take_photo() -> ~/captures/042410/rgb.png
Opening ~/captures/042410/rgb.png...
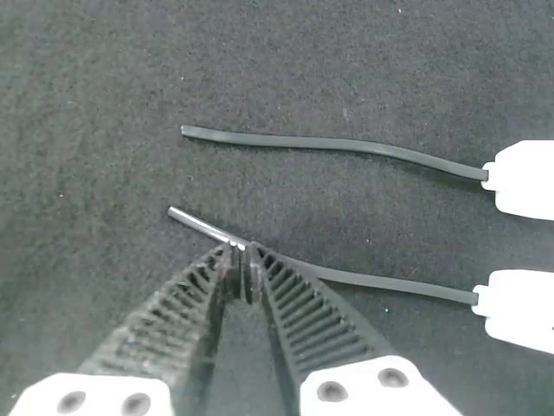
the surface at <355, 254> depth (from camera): 16.5 cm
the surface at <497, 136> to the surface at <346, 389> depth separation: 10.4 cm
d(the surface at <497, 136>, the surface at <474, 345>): 9.1 cm
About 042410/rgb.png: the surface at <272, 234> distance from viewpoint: 16.5 cm
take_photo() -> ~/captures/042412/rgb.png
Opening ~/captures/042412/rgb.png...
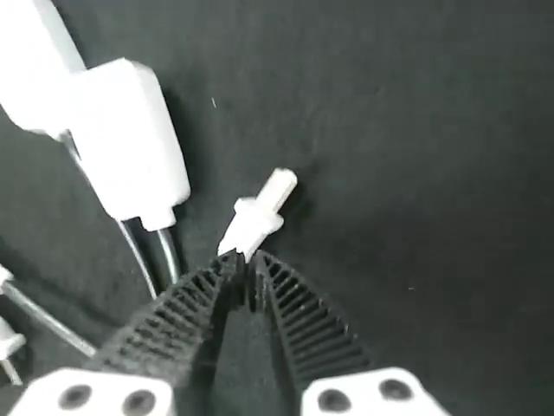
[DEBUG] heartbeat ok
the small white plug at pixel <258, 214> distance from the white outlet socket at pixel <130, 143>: 5.1 cm
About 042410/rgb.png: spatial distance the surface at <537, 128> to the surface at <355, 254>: 10.3 cm
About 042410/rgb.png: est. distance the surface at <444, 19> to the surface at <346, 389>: 18.1 cm
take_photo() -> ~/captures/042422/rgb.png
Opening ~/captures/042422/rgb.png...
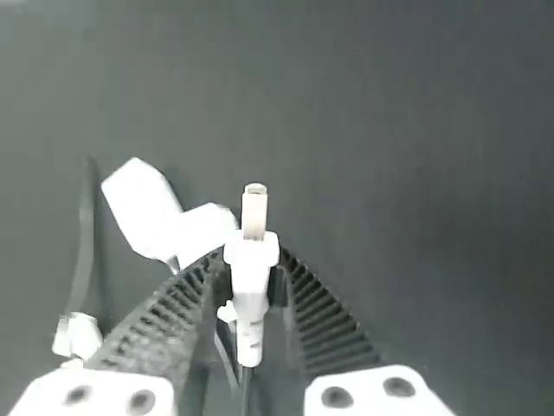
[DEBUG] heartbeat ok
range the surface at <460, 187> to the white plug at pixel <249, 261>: 12.2 cm
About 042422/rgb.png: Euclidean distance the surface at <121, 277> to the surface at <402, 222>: 16.7 cm
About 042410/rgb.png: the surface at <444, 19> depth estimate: 18.9 cm
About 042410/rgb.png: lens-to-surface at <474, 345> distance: 15.9 cm
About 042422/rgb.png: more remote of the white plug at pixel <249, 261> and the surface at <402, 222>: The surface at <402, 222>
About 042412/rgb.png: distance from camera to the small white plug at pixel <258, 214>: 13.2 cm
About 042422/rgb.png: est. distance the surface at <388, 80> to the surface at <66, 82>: 22.6 cm
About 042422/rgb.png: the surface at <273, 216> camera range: 21.7 cm
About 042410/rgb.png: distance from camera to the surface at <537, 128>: 17.9 cm
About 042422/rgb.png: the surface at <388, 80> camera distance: 20.9 cm
